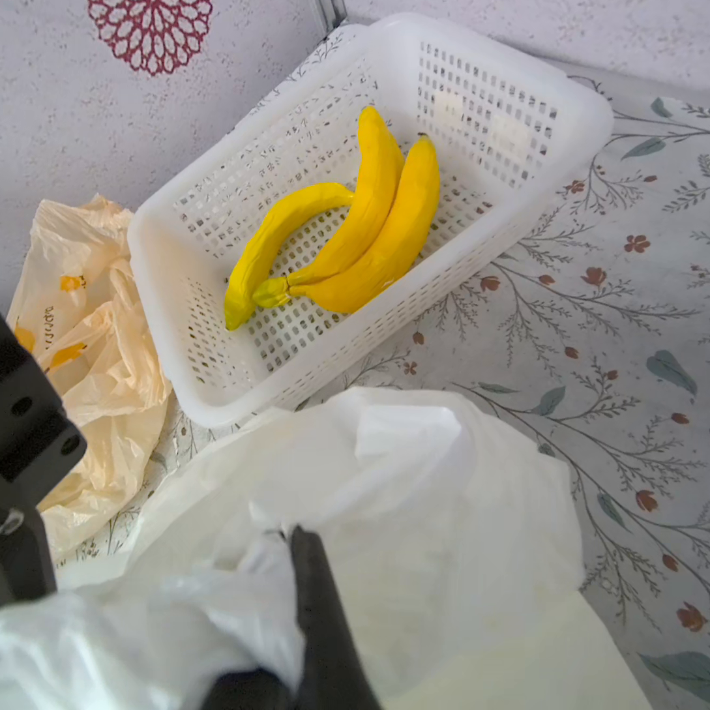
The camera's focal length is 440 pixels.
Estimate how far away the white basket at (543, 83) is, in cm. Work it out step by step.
Real size ≈ 35.6 cm
Edges: (156, 345), (531, 56)
Size in pixels = √((531 − 156)² + (345 − 56)²) = 473 px
Depth = focal length × real size ÷ size in pixels = 440 × 35.6 ÷ 473 = 33.1 cm
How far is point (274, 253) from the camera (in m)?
0.47
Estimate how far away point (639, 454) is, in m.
0.28
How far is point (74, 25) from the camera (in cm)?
54.0
